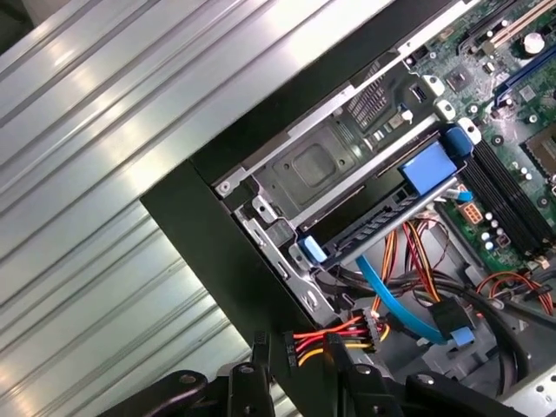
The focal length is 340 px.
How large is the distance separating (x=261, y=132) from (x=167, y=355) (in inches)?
11.62

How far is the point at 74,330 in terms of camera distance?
14.85 inches

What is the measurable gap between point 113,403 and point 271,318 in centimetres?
29.7

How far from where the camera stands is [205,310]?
1.225ft

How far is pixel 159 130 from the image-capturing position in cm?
37.2

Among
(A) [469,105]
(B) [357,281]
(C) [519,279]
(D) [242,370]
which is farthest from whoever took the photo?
(A) [469,105]

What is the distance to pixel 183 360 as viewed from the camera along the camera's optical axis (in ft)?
1.227

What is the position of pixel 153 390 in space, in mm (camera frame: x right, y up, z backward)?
(-35, -49, -95)

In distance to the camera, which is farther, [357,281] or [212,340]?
[212,340]

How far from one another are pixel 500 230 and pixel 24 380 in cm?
53.0

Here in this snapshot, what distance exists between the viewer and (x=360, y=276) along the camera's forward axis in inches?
11.41

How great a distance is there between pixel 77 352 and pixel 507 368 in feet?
1.352

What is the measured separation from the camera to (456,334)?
0.152 meters

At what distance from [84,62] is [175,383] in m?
0.393

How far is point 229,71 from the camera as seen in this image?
0.369 metres

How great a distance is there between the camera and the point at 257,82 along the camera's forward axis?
368mm

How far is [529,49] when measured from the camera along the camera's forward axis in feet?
1.099

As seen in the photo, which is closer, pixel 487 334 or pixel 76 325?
pixel 487 334

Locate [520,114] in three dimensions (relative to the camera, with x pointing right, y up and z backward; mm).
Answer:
(245, 100, -343)

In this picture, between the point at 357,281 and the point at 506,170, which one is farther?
the point at 506,170

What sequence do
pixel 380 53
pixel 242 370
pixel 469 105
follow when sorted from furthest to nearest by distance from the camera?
pixel 469 105 > pixel 380 53 > pixel 242 370

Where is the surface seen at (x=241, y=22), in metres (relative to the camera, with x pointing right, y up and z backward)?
(-0.039, 0.206, -0.367)

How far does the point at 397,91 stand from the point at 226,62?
20.9 cm
